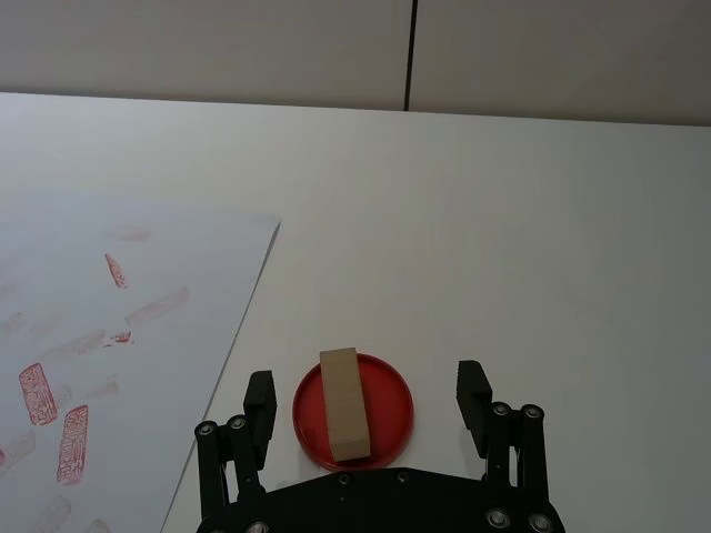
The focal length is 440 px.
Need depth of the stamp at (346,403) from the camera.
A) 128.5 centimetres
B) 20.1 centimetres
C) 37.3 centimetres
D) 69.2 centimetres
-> B) 20.1 centimetres
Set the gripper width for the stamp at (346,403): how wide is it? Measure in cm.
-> 1.7 centimetres
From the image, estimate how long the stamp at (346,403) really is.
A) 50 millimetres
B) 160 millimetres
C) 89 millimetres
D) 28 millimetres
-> A) 50 millimetres
